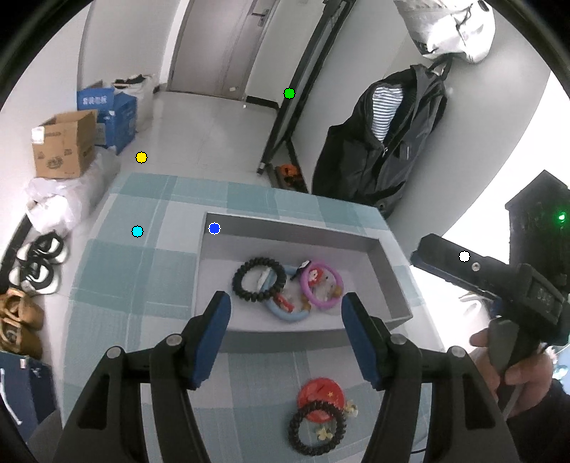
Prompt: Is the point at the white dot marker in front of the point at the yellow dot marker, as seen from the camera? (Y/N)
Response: Y

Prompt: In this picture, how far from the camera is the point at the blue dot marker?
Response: approximately 182 mm

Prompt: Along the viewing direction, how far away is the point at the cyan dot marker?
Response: approximately 197 mm

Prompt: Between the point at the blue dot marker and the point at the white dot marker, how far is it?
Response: approximately 186 mm

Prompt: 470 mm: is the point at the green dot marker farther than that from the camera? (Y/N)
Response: Y

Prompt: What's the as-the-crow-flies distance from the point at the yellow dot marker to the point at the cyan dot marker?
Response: approximately 994 mm

